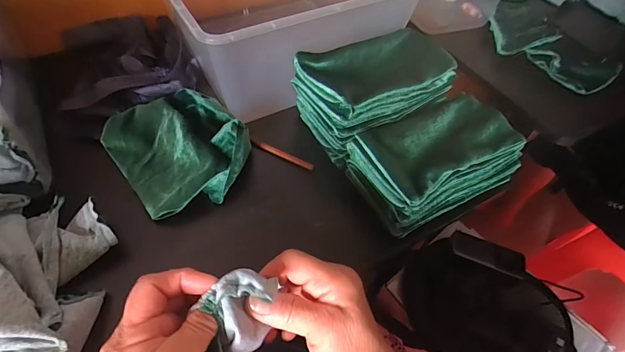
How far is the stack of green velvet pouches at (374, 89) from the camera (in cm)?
43.0
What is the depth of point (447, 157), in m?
0.360
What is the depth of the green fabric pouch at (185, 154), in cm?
39.5
